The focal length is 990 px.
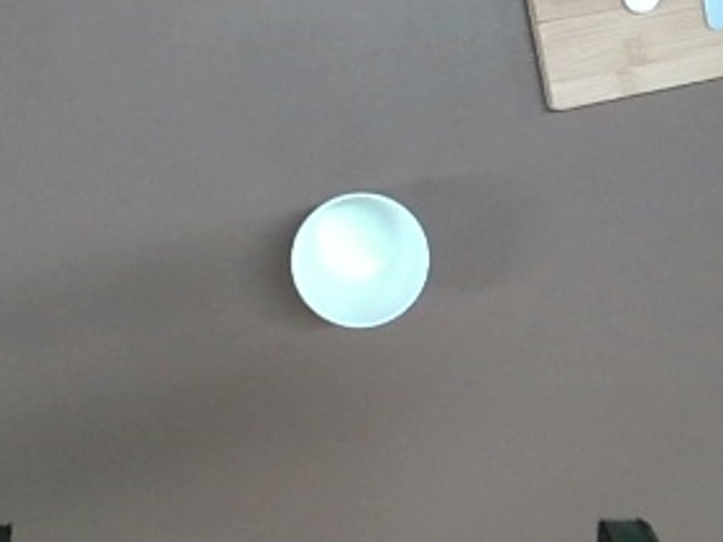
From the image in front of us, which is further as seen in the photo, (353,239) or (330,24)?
(330,24)

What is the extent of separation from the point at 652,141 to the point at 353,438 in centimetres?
27.3

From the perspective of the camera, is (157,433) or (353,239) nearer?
(353,239)

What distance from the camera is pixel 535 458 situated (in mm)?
666

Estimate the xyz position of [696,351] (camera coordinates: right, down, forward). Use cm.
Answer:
(22.0, 5.2, 65.5)

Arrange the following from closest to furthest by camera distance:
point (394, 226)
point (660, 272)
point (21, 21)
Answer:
point (394, 226)
point (21, 21)
point (660, 272)

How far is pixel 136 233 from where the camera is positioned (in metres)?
0.630

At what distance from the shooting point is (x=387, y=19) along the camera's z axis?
608 mm

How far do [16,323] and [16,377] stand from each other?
3.5 centimetres

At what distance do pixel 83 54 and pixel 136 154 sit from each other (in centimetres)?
7.0

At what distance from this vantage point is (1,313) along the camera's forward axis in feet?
2.091

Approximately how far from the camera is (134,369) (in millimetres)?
647

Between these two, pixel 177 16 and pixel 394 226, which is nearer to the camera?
pixel 394 226

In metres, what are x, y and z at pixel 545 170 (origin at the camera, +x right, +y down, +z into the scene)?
(0.118, -0.065, 0.629)

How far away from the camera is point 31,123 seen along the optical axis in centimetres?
61.4

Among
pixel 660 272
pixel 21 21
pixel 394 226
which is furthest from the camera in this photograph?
pixel 660 272

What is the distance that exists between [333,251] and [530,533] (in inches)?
9.86

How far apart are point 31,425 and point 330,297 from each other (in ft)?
0.756

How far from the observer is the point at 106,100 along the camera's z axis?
24.14 inches

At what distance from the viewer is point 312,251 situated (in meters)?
0.564

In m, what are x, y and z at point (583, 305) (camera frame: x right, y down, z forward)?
(0.144, 0.021, 0.647)

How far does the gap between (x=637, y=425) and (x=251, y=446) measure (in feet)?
0.834

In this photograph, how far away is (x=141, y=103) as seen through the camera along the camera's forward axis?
61.4 centimetres
